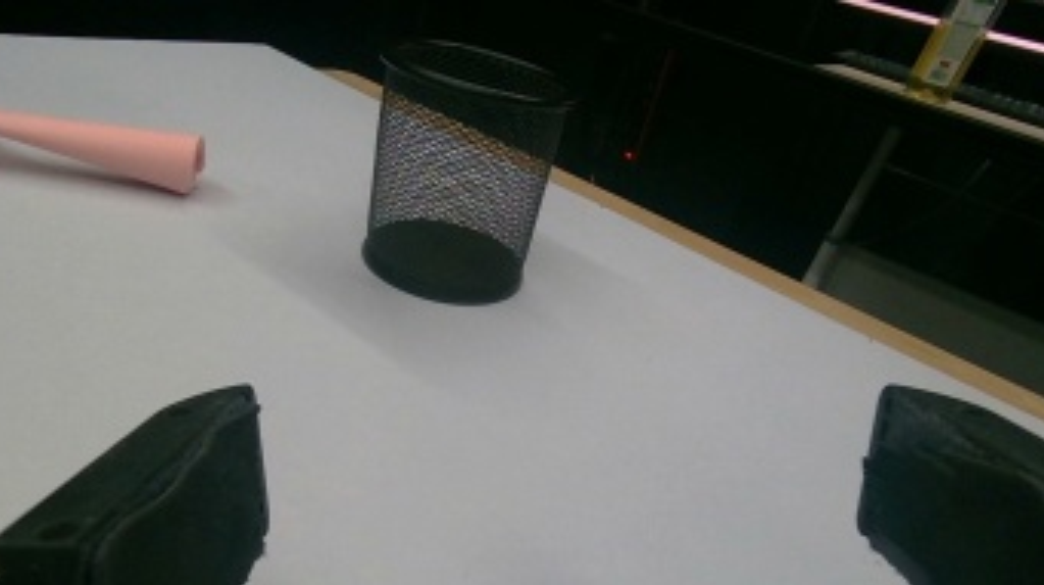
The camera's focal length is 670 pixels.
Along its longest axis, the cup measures 12.5 centimetres.
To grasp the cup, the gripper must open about 7.9 centimetres.
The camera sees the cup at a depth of 26.6 centimetres.
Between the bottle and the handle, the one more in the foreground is the handle.
